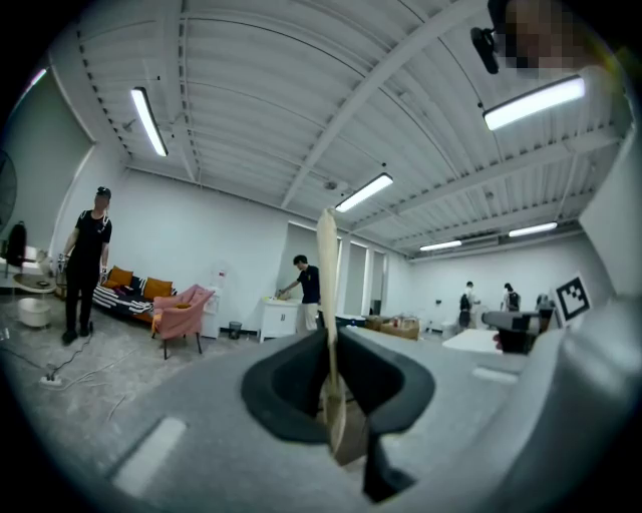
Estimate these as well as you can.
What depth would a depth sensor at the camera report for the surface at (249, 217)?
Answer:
2.7 m
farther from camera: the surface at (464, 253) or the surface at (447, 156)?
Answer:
The surface at (464, 253)
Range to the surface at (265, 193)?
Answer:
2.7 m
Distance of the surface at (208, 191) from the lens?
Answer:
2.3 m
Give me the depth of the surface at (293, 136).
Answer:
1.5 m
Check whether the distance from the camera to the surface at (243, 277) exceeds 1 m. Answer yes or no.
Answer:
Yes
